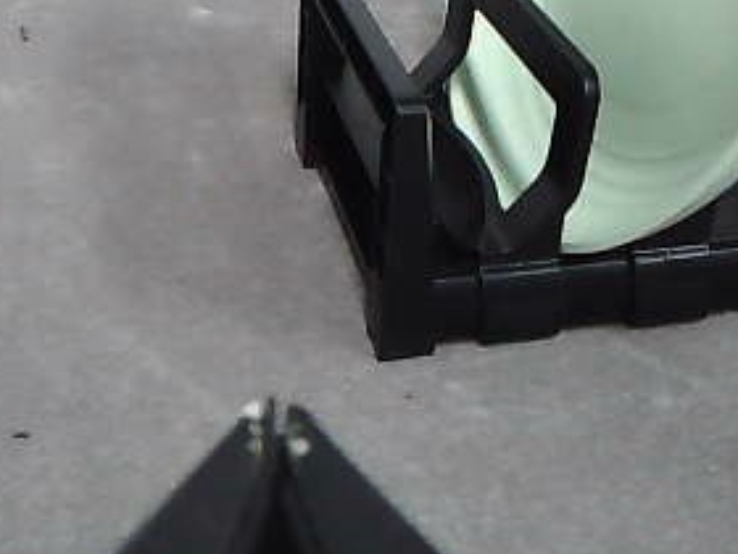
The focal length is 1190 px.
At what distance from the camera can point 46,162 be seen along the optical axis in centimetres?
40.2

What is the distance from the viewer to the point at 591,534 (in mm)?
282

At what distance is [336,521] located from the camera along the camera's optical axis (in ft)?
0.34

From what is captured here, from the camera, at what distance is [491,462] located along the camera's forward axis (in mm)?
299

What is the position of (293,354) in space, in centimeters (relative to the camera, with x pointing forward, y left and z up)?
(32.8, 2.1, -2.1)

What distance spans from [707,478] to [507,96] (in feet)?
0.49

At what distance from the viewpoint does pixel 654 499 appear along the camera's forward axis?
0.29 meters

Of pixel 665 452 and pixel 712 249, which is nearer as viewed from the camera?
pixel 665 452

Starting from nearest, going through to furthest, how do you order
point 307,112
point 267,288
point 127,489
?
1. point 127,489
2. point 267,288
3. point 307,112

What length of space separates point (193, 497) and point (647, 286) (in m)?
0.25

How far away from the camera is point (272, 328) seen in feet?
1.10

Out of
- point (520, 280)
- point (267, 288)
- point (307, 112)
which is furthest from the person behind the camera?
point (307, 112)

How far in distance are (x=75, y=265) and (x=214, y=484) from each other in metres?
0.26

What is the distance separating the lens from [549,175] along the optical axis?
326mm

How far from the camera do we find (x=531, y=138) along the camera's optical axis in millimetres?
383

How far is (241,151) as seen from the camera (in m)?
0.42

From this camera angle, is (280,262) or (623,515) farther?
(280,262)

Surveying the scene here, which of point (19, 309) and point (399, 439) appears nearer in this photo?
point (399, 439)

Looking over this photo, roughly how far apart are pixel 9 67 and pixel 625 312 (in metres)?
0.26

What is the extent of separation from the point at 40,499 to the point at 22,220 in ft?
0.40

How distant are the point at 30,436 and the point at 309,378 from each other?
74 mm

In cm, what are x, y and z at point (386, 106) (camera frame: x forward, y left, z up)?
(29.7, -0.4, 4.2)

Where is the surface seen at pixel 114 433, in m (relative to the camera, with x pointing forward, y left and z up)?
(0.299, 0.064, -0.039)
